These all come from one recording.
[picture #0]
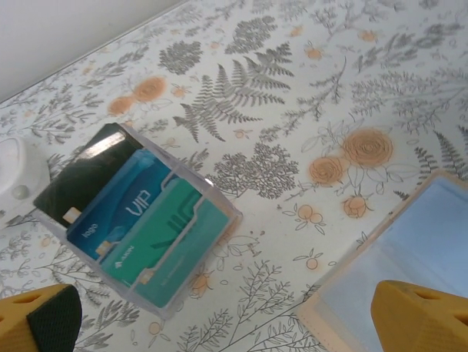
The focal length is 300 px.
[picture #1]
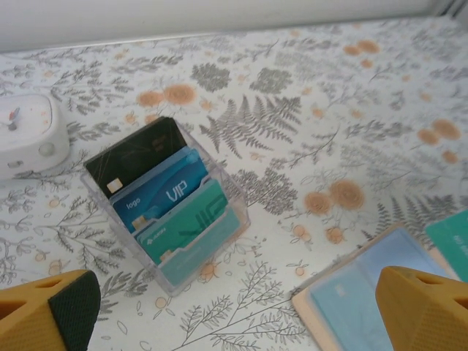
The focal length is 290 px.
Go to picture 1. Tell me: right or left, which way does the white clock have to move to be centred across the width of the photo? right
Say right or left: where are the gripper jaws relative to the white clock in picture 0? right
